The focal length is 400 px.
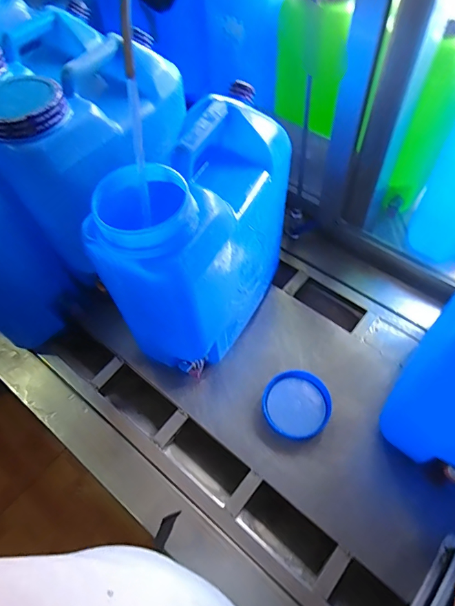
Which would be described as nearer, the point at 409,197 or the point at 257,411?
the point at 257,411

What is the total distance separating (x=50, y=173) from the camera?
1.948ft

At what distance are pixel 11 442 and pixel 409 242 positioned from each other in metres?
1.31

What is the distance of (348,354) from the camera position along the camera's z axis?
0.78 m

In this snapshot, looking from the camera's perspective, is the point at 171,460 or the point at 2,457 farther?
the point at 2,457

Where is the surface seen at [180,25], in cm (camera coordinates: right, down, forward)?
(-10.6, -62.1, 91.4)

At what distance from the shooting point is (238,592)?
664 mm

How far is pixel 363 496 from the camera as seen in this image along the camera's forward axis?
0.64 metres

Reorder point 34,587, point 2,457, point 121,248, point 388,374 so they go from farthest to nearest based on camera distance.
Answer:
point 2,457 > point 388,374 > point 121,248 > point 34,587

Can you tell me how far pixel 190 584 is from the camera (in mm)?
360

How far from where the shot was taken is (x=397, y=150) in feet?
2.50

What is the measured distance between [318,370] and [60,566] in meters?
0.57

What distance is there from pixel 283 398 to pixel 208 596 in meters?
0.40

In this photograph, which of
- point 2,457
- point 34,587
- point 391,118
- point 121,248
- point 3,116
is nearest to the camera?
point 34,587

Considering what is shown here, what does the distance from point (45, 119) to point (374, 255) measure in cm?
69.2

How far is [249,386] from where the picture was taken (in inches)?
30.22

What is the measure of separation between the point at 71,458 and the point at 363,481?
3.115 ft

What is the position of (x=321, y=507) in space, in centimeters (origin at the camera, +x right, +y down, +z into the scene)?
(15.1, 32.9, 64.7)

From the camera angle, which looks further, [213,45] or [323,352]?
[213,45]

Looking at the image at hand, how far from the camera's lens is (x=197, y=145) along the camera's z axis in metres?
0.51

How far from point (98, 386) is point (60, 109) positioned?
47.6 cm

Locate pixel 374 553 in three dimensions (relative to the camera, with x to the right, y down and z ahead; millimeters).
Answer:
(220, 375, 601)

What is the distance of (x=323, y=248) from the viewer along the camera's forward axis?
0.92 metres
